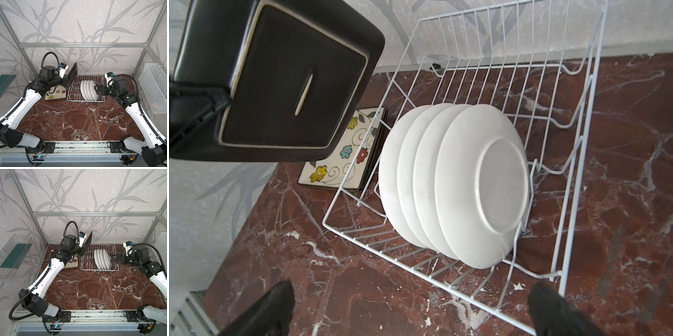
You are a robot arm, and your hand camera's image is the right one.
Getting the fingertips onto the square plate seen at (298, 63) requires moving 4.1 inches to the left, 2.3 inches up and 7.3 inches forward.
